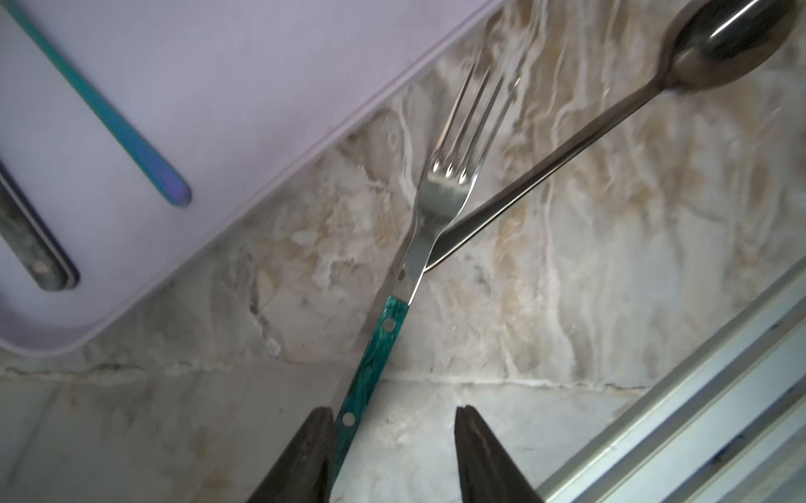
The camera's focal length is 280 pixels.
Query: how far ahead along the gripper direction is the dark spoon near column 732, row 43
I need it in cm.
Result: About 10.1cm.
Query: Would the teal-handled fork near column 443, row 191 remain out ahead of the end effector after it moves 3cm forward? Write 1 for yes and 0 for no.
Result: 1
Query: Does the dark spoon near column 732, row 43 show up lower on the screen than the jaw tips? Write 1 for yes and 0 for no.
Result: 0.
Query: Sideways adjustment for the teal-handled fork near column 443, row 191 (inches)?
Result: Right 0.9in.
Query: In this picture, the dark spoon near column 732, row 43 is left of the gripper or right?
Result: Right.
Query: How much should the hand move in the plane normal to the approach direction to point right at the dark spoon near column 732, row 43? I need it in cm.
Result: Right 15.9cm, up 11.3cm.
